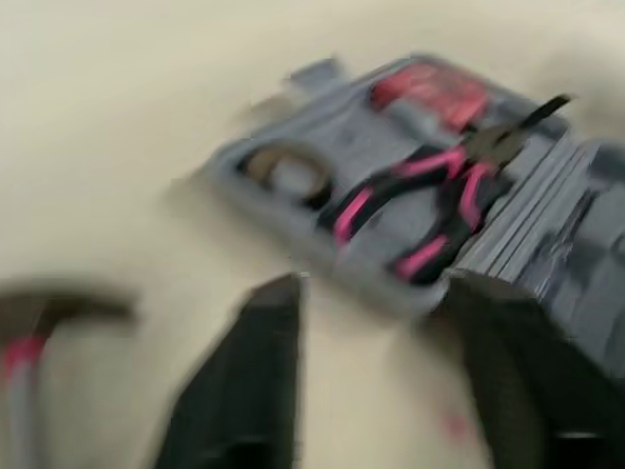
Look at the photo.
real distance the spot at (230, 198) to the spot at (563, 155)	18.9 centimeters
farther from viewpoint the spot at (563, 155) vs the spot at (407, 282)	the spot at (563, 155)
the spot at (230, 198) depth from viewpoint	21.7 centimeters
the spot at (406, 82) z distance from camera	30.0 centimeters
